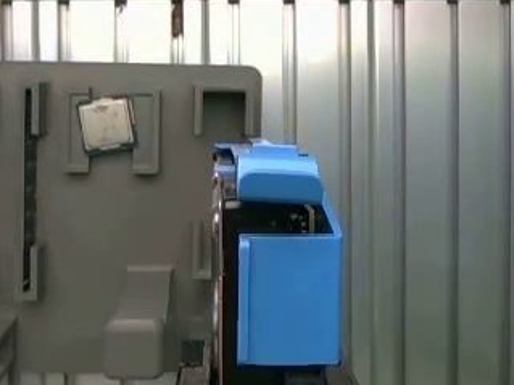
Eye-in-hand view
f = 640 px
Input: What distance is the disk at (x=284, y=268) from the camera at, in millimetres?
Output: 115 millimetres
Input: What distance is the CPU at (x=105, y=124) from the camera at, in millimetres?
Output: 431 millimetres
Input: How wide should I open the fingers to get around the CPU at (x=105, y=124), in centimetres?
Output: 3.7 centimetres
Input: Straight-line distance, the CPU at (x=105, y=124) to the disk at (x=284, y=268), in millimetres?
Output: 331 millimetres
